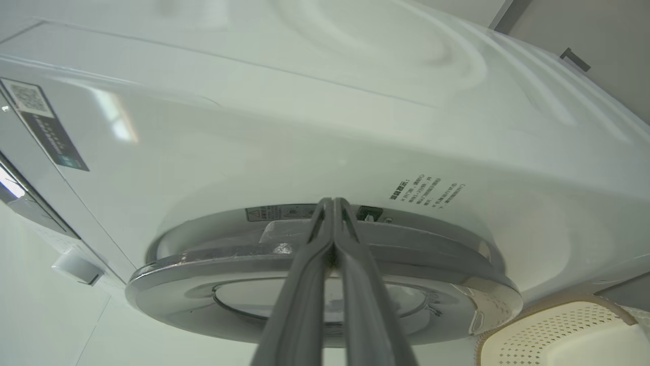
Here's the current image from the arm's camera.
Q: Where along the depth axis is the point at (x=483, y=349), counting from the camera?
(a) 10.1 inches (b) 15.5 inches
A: (b) 15.5 inches
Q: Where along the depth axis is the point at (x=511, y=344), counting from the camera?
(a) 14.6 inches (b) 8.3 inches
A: (a) 14.6 inches
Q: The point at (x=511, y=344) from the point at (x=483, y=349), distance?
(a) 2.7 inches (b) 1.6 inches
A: (b) 1.6 inches
